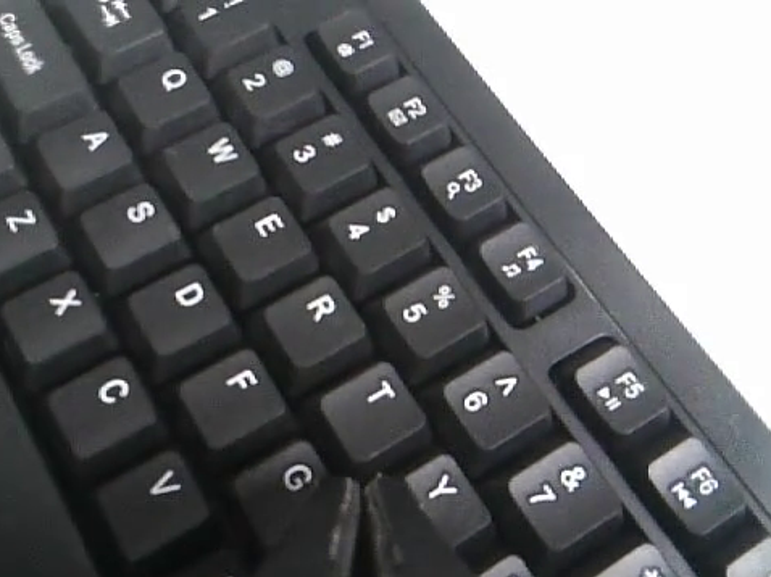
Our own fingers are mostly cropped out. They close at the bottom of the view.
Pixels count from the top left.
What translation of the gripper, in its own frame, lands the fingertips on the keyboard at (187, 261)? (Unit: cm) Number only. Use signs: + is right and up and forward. -3.1, 3.9, 4.1
